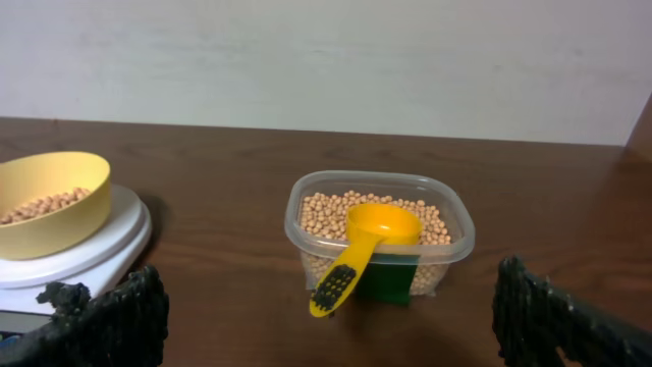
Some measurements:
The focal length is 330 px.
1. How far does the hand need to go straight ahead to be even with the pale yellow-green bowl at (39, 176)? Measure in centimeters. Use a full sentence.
Along the gripper's pointing direction, the pale yellow-green bowl lies ahead of the fingertips by 22.7 centimetres.
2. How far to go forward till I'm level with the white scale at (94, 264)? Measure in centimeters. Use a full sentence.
Moving straight along its axis, the tool tip reaches the level of the white scale after 15.9 centimetres.
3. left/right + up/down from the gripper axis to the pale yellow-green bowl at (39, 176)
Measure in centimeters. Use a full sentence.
In the gripper frame, pointing the fingers straight at the pale yellow-green bowl at (39, 176) calls for a shift of 28.6 centimetres to the left and 6.1 centimetres down.
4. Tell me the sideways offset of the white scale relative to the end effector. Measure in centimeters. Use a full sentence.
Centering the tool tip on the white scale calls for a sideways translation of 20.2 centimetres to the left.
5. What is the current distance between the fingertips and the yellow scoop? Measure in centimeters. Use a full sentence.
The separation between the fingertips and the yellow scoop measures 22.8 centimetres.
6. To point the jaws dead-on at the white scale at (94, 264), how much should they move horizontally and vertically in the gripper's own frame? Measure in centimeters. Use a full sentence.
The alignment correction needed for the white scale at (94, 264) in the end effector's frame is 20.2 centimetres to the left and 11.5 centimetres down.
